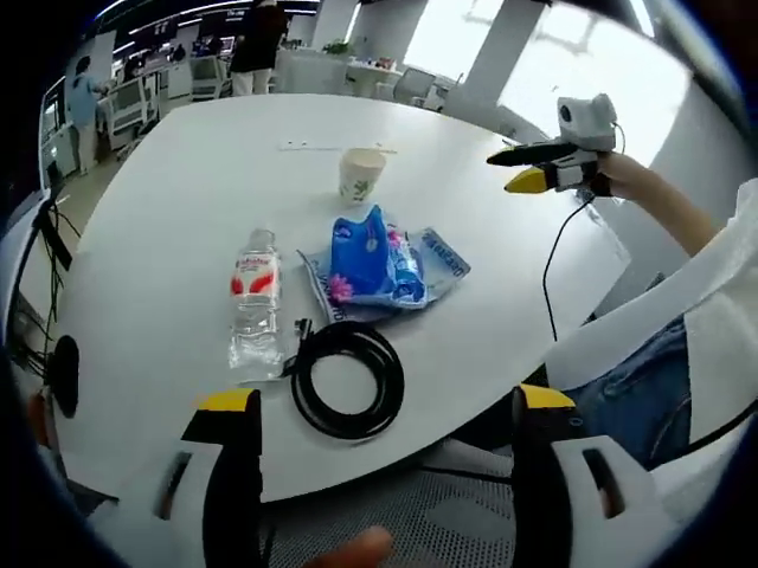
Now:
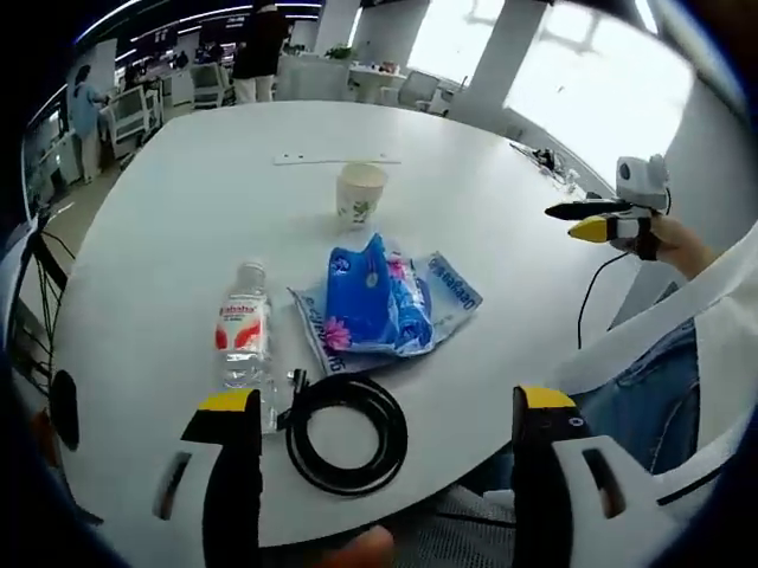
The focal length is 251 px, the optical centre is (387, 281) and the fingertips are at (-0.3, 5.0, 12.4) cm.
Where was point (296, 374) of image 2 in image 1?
[303, 323]
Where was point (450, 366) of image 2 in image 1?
[442, 324]
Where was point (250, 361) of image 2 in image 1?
[261, 311]
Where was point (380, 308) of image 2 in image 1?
[379, 267]
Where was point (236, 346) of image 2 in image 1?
[251, 291]
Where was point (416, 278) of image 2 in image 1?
[410, 248]
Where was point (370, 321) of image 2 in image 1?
[370, 278]
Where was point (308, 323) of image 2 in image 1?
[315, 279]
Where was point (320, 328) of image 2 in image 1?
[325, 284]
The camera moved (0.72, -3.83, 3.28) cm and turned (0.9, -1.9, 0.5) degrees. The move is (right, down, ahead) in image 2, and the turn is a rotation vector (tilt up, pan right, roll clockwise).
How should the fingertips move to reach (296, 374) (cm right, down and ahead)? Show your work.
In image 1: (303, 323)
Lens distortion: too large to triangulate
Estimated depth ≈ 20.6 cm
Right of the camera ≈ -8.2 cm
Down from the camera ≈ 8.4 cm
Offset = (right, down, depth) - fingertips = (-8.2, 8.4, 20.6) - (-0.3, 5.0, 12.4) = (-7.9, 3.4, 8.2) cm
Between the fingers? no
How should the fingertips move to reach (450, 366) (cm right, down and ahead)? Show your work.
In image 1: (442, 324)
Lens distortion: too large to triangulate
Estimated depth ≈ 26.7 cm
Right of the camera ≈ 7.2 cm
Down from the camera ≈ 9.6 cm
Offset = (right, down, depth) - fingertips = (7.2, 9.6, 26.7) - (-0.3, 5.0, 12.4) = (7.5, 4.6, 14.3) cm
Between the fingers? no
